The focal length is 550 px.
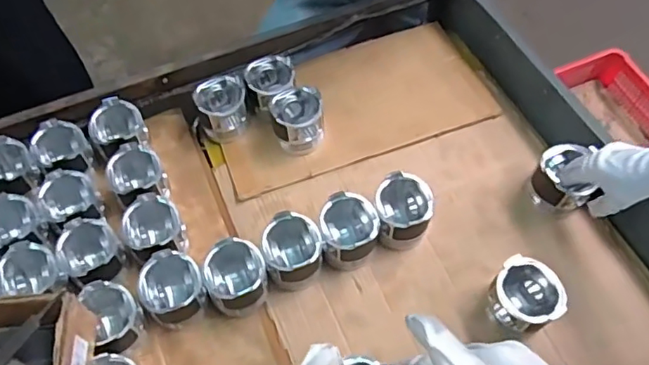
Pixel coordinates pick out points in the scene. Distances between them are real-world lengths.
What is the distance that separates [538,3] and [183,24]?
54.67 inches

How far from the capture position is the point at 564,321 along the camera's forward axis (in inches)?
30.62

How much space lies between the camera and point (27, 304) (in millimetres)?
601

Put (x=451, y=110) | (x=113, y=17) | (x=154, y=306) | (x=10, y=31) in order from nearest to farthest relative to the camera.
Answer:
(x=154, y=306), (x=10, y=31), (x=451, y=110), (x=113, y=17)

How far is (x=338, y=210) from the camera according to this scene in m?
0.800

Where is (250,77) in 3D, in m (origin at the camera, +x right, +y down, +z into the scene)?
(-0.126, -0.178, 0.927)

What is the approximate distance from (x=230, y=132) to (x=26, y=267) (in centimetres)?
37.3

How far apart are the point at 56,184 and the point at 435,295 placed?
1.921 feet

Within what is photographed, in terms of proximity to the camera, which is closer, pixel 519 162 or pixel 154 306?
pixel 154 306

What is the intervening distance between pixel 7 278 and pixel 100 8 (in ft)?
4.892

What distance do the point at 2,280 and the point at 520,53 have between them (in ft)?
2.777

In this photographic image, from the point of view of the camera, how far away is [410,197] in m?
0.810

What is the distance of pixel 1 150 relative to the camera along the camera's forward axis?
831 millimetres

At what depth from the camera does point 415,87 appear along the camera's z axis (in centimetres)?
97.5

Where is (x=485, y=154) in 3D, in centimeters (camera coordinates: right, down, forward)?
(26.1, -4.6, 91.0)

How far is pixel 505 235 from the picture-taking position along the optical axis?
841 millimetres

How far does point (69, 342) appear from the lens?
23.15 inches

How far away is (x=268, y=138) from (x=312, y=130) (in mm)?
94

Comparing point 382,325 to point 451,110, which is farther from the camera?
point 451,110

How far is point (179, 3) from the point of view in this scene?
2043mm

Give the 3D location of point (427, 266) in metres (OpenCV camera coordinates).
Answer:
(0.151, 0.123, 0.819)

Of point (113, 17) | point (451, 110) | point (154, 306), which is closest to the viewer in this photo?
point (154, 306)

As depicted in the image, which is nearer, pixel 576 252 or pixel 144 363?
pixel 144 363
